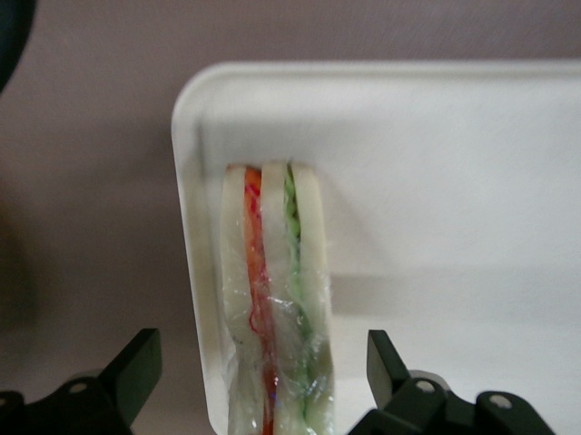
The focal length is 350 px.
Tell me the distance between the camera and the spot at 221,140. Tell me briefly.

I'd estimate 186 mm.

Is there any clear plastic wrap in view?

Yes, clear plastic wrap is visible around the food.

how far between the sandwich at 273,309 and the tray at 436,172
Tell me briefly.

I get 106 mm.

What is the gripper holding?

Nothing; its jaws are open.

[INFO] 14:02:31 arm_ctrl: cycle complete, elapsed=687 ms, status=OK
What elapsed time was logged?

The logged elapsed time was 687 ms.

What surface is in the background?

It is a plain, dull grey-brown surface.

